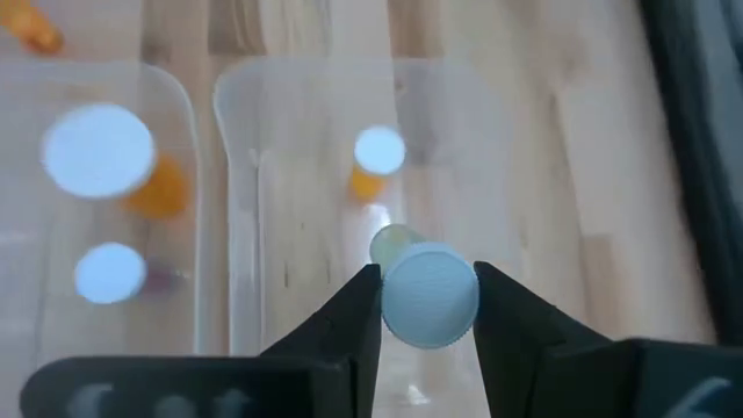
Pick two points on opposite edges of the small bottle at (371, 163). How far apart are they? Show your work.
True size ≈ 2.4 cm
Opposite edges: (355, 161), (399, 167)
Size in pixels = √((399 − 355)² + (167 − 161)²) = 44 px
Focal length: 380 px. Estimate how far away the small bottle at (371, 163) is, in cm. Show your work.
Depth = focal length × true size / size in pixels = 380 × 2.4 / 44 = 20.7 cm
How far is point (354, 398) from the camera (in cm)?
6.5
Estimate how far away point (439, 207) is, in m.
0.267
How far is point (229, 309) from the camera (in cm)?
23.2
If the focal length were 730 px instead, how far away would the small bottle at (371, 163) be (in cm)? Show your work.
Depth = focal length × true size / size in pixels = 730 × 2.4 / 44 = 39.8 cm
